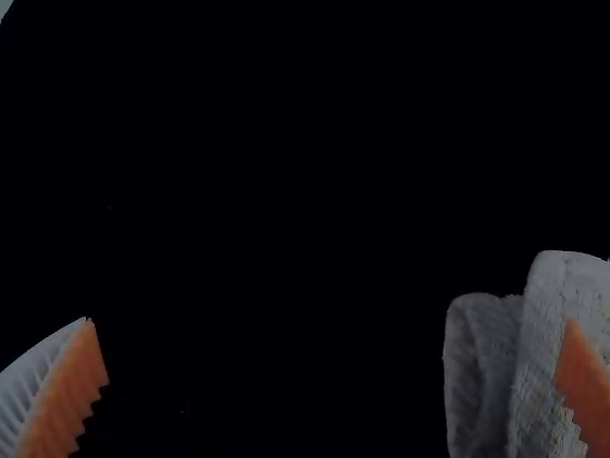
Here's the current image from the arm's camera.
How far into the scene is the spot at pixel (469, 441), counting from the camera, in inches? 5.6 inches
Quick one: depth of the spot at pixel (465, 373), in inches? 6.1 inches
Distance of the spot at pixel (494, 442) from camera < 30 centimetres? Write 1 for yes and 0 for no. 1
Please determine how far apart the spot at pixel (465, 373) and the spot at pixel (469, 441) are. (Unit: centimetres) 2.0 centimetres
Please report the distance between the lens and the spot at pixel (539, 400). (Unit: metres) 0.124 metres
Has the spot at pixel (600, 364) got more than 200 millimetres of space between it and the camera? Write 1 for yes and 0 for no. 0
